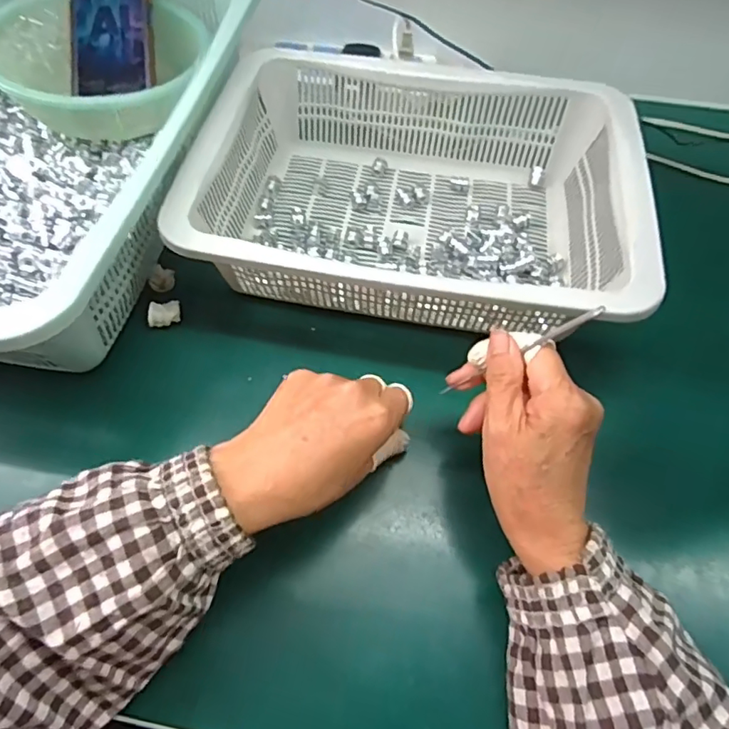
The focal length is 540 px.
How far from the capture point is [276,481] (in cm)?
27.3

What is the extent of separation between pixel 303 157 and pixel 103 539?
40.1cm

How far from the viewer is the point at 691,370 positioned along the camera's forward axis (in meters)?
0.503

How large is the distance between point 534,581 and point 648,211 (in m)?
0.256

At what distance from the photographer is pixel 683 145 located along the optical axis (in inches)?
20.09

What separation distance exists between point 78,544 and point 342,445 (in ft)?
0.429

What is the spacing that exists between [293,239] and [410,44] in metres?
0.262

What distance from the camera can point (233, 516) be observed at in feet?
0.852

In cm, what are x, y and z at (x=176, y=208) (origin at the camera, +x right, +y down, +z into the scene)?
(-12.9, -10.7, 35.6)

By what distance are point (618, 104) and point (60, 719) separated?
0.537 meters

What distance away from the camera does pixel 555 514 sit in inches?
11.09

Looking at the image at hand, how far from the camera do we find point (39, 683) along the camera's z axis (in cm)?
25.1

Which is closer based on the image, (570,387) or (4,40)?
(570,387)

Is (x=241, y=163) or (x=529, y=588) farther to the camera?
(x=241, y=163)

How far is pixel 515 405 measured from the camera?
0.290 meters

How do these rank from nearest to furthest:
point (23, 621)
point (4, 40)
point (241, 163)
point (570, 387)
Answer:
point (23, 621) < point (570, 387) < point (241, 163) < point (4, 40)

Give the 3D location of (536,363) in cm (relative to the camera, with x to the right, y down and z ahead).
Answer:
(9.1, -0.1, 29.0)

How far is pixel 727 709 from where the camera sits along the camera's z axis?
25.9 cm

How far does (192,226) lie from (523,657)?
1.042ft

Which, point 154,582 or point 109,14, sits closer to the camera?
point 154,582

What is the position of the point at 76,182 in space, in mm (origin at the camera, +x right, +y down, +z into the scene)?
(-219, -139, 390)

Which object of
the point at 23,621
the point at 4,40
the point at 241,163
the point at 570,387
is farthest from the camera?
the point at 4,40

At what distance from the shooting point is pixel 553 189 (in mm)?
495
